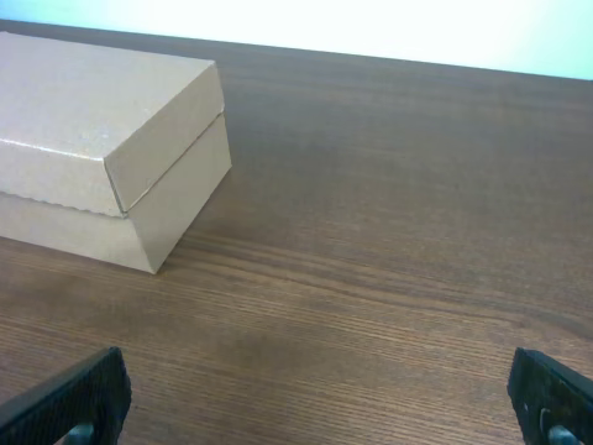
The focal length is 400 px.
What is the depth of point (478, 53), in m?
0.55
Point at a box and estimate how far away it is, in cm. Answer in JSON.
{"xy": [80, 155], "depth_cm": 21.6}
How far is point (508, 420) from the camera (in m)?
0.22
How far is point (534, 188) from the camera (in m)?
0.37
